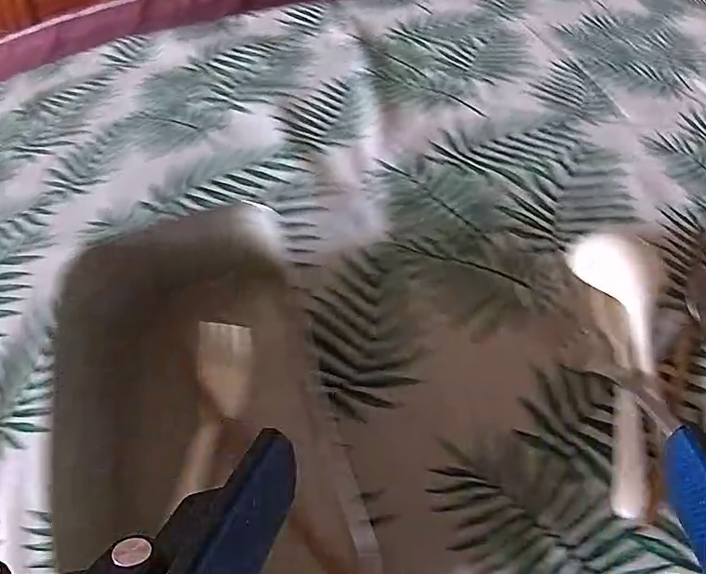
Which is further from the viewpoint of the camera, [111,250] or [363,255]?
[363,255]

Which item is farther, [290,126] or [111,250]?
[290,126]

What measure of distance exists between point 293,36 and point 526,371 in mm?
427

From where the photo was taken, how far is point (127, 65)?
0.550 m

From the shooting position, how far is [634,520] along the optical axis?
0.209 meters

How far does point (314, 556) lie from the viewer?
220 millimetres

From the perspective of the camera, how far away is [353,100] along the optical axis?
0.443 meters

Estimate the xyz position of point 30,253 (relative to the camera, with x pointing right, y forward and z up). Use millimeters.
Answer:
(-238, 369, 23)

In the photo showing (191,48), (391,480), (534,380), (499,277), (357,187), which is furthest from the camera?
(191,48)

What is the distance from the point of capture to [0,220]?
1.322ft

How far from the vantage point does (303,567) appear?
21.8 centimetres

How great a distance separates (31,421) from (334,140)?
278 mm

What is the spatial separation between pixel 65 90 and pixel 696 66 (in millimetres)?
653

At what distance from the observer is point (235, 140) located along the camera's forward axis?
42.2 centimetres

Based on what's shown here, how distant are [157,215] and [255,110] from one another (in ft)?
0.423

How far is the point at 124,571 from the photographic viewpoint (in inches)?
3.04

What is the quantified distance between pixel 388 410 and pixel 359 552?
70mm

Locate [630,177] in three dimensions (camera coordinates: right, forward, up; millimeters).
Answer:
(187, 353, 77)

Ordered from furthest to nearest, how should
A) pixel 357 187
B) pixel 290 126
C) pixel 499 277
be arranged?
pixel 290 126 > pixel 357 187 > pixel 499 277

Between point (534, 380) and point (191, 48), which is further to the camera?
point (191, 48)

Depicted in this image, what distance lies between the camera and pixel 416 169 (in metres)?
0.375

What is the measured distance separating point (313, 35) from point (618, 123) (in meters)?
0.308

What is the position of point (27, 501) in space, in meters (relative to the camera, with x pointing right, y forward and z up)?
(-0.175, 0.247, -0.107)
